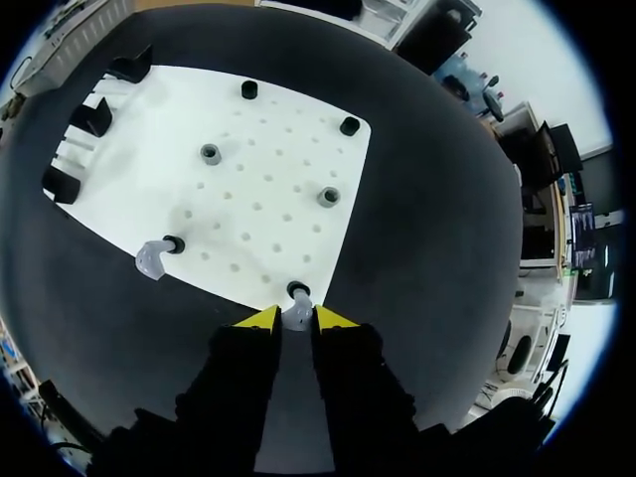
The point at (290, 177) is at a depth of 13.4 centimeters.
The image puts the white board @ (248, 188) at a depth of 12.7 centimeters.
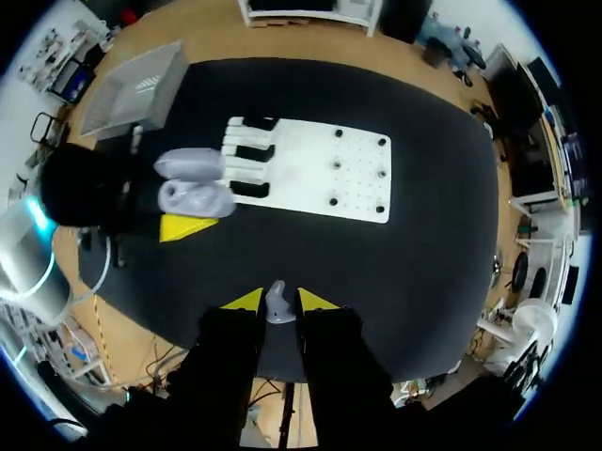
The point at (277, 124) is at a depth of 31.9 centimeters.
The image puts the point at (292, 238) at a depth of 31.7 centimeters.
